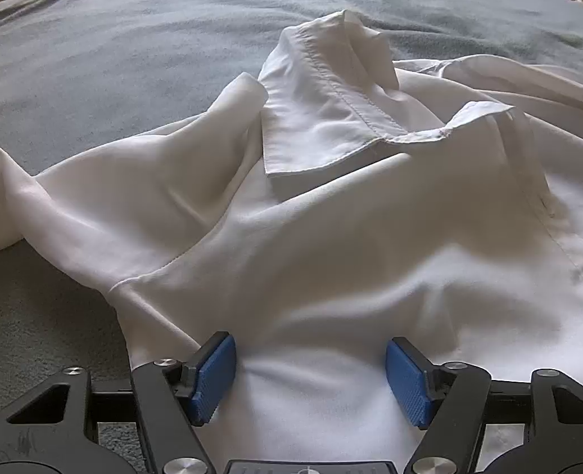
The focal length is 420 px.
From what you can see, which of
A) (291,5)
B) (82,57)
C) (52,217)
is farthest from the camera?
(291,5)

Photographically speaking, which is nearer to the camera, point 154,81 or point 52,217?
point 52,217

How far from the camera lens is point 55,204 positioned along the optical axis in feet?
0.573

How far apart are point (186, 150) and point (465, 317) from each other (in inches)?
5.54

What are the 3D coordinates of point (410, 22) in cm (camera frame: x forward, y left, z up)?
(40.3, -12.7, 23.5)

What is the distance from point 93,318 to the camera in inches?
6.17

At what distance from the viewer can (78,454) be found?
2.41 inches

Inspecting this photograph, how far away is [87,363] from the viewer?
143 millimetres

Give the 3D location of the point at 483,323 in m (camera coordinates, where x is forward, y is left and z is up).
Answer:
(0.158, -0.079, -0.036)

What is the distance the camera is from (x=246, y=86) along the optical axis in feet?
0.713

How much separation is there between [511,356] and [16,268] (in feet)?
0.734

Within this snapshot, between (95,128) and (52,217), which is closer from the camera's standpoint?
(52,217)

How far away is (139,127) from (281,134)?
0.322 ft

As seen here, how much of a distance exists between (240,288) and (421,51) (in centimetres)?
30.4

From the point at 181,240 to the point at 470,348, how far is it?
12.4 centimetres

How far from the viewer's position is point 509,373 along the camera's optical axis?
132mm

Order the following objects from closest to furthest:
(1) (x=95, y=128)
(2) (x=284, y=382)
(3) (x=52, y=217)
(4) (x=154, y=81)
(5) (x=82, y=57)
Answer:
(2) (x=284, y=382), (3) (x=52, y=217), (1) (x=95, y=128), (4) (x=154, y=81), (5) (x=82, y=57)

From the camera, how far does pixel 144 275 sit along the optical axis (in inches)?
5.95

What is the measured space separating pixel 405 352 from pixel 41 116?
0.949ft

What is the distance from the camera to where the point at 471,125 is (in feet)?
0.678

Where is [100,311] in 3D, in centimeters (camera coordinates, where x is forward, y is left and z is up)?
(15.9, 7.9, -3.0)

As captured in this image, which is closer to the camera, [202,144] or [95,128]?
[202,144]

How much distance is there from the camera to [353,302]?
0.159 metres
